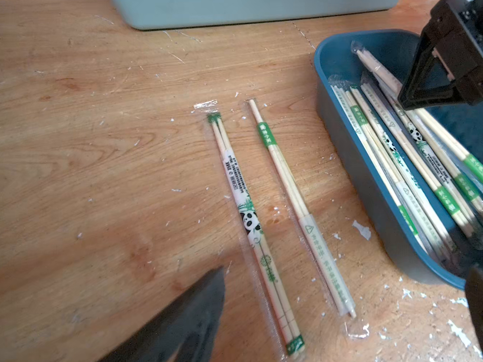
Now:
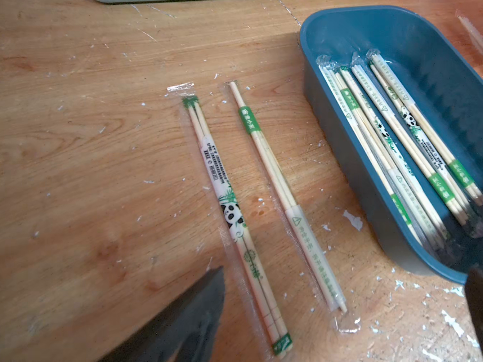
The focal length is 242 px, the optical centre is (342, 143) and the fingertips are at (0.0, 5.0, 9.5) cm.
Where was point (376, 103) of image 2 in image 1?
[384, 119]
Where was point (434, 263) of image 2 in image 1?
[440, 270]
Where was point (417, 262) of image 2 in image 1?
[423, 270]
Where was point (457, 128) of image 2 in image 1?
[462, 142]
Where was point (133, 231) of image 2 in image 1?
[162, 235]
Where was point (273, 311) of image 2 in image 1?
[287, 313]
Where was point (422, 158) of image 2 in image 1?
[428, 171]
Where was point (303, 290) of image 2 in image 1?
[314, 295]
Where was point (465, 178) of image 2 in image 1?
[470, 191]
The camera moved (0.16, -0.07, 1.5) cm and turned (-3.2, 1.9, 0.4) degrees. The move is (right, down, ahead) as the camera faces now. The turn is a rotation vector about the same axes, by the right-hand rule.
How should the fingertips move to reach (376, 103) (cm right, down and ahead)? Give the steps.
In image 1: (384, 119)
Lens distortion: small
Corrected for the turn = (384, 119) rotated by (3.2, -1.9, -0.4) degrees = (376, 105)
Disparity in y = 105 - 103 = 2 px, too small to triangulate
Depth ≈ 26.8 cm
Right of the camera ≈ 3.7 cm
Down from the camera ≈ -4.1 cm
Offset = (right, down, depth) - fingertips = (3.7, -4.1, 26.8) - (0.0, 5.0, 9.5) = (3.7, -9.1, 17.3) cm
Between the fingers? no
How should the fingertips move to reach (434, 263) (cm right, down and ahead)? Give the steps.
In image 1: (440, 270)
Lens distortion: small
Corrected for the turn = (440, 270) rotated by (3.2, -1.9, -0.4) degrees = (429, 251)
Disparity in y = 251 - 263 = -12 px
Pixels from centre = 251 - 143 = 108 px
Depth = (focal length × move down - pixels from centre × move ahead) / disparity = (242 × (-0.07) - 108 × 1.5) / (-12) = (-16.94 - 162) / (-12) = -178.94 / (-12) = 14.9 cm
Right of the camera ≈ 5.7 cm
Down from the camera ≈ 7.0 cm
Offset = (right, down, depth) - fingertips = (5.7, 7.0, 14.9) - (0.0, 5.0, 9.5) = (5.7, 2.0, 5.4) cm
Between the fingers? no
